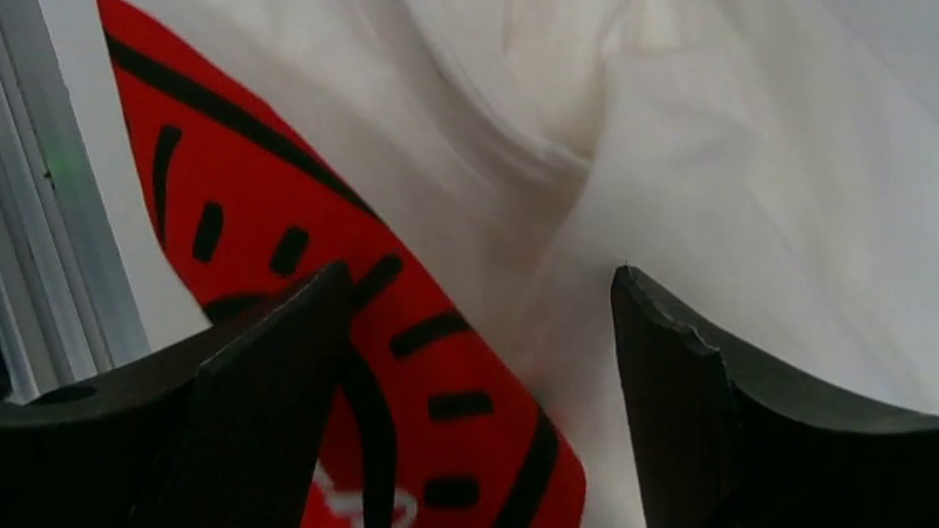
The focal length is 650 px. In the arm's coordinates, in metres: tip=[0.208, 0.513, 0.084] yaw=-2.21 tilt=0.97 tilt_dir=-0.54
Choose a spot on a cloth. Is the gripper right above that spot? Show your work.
Cloth: pixel (498, 5)
Going straight down, the gripper lands at: (511, 273)
Gap right in the image ≈ -0.003 m
Gap up in the image ≈ 0.079 m
Image right, in the arm's axes = (cos(yaw), sin(yaw)) = (cos(-2.21), sin(-2.21)) = (-0.597, -0.803)
Image up, in the arm's axes = (-sin(yaw), cos(yaw)) = (0.803, -0.597)
Move = gap right · image right + gap up · image up = -0.003 · (-0.597, -0.803) + 0.079 · (0.803, -0.597) = (0.065, -0.045) m
Goal = tip + move = (0.208, 0.513) + (0.065, -0.045) = (0.273, 0.468) m
Length of the move = √(0.065² + (-0.045)²) = 0.079 m
Lined up (within 0.02 m)? 0.079 ≥ 0.02, so no
